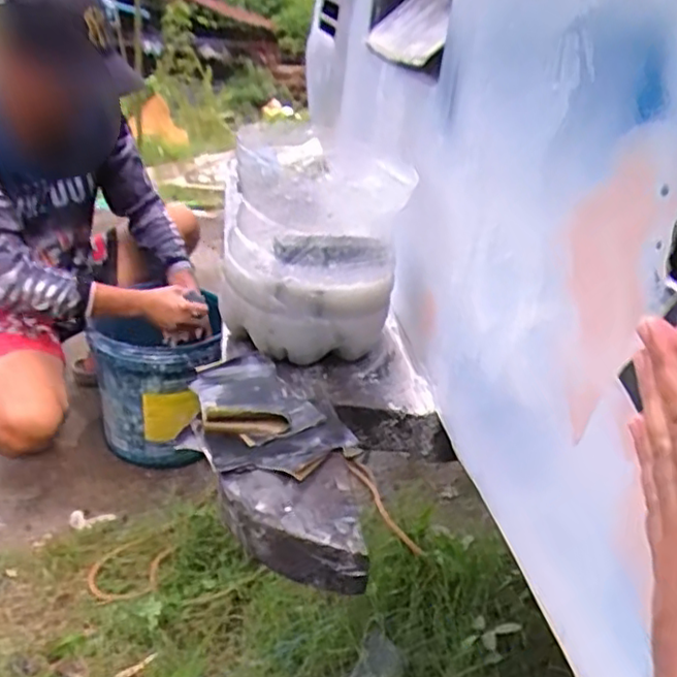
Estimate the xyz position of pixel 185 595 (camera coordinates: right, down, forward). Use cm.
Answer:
(-26.3, 44.2, 118.1)

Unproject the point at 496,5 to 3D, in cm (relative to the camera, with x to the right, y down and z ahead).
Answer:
(12.1, -25.4, 52.5)

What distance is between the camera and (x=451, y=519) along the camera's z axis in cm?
154.6

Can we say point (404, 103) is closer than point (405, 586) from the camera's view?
Yes

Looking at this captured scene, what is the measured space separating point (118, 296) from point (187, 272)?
0.159m

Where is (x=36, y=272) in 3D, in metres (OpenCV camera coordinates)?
(-0.588, -0.128, 1.339)

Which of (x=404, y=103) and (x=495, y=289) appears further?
(x=404, y=103)

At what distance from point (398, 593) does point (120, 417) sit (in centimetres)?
71.1

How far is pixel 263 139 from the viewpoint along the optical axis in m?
0.691

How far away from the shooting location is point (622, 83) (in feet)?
1.179

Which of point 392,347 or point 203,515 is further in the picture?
point 203,515

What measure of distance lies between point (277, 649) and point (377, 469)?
0.643 metres

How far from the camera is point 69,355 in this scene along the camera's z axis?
1.863 meters

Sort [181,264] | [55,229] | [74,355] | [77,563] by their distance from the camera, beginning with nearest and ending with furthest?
[77,563] → [55,229] → [181,264] → [74,355]

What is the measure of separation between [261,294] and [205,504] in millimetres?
827

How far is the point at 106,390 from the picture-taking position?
1.492 metres

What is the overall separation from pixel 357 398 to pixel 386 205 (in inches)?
7.12

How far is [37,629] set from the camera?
1129mm

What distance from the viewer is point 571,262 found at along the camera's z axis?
41.3 cm

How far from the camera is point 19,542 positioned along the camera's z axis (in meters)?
1.314

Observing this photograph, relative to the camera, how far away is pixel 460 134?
58.9 cm

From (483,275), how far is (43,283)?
3.274ft

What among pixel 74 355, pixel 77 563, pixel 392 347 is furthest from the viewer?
pixel 74 355
